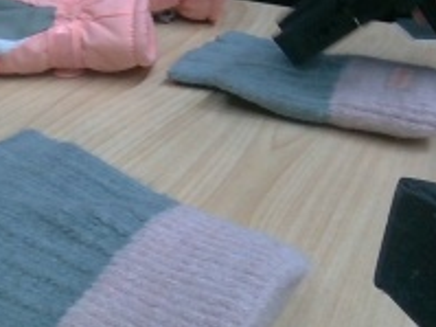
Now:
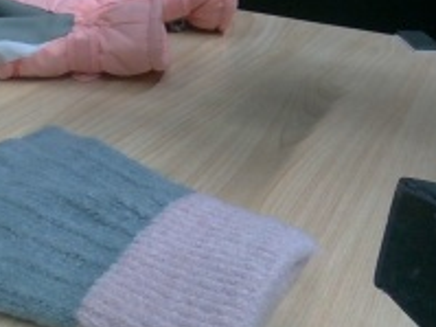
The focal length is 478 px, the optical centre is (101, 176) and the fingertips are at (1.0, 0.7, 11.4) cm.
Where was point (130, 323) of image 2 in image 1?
out of view
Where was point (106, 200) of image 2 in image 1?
[82, 215]
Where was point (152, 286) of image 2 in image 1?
[128, 317]
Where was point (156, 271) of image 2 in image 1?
[133, 298]
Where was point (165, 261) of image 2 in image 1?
[144, 287]
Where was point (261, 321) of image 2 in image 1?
out of view
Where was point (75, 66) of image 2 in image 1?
[56, 63]
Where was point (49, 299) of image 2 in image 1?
out of view
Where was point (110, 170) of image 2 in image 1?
[89, 179]
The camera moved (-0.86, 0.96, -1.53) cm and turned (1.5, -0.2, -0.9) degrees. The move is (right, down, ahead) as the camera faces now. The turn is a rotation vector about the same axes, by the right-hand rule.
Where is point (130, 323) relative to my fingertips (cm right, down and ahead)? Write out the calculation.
Match in image 1: out of view, so can't triangulate
Depth by eye ≈ 14.4 cm
Right of the camera = (x − centre x) × depth / focal length = (130 − 101) × 14.4 / 478 = 0.9 cm
Down from the camera = (y − centre y) × depth / focal length = (323 − 176) × 14.4 / 478 = 4.4 cm
Offset = (right, down, depth) − fingertips = (0.9, 4.4, 14.4) − (1.0, 0.7, 11.4) = (-0.1, 3.7, 3.0) cm
Between the fingers? no
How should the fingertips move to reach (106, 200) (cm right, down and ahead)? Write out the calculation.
Match in image 1: (82, 215)
Lens distortion: small
Corrected for the turn = (82, 215) rotated by (-1.5, 0.2, 0.9) degrees = (83, 227)
Disparity in y = 227 − 200 = 27 px
Pixels from centre = 227 − 176 = 51 px
Depth = (focal length × move down − pixels from centre × move ahead) / disparity = (478 × 0.96 − 51 × (-1.53)) / 27 = (458.88 − (-78.03)) / 27 = 536.91 / 27 = 19.9 cm
Right of the camera = (x − centre x) × depth / focal length = (106 − 101) × 19.9 / 478 = 0.2 cm
Down from the camera = (y − centre y) × depth / focal length = (200 − 176) × 19.9 / 478 = 1.0 cm
Offset = (right, down, depth) − fingertips = (0.2, 1.0, 19.9) − (1.0, 0.7, 11.4) = (-0.8, 0.3, 8.5) cm
Between the fingers? no
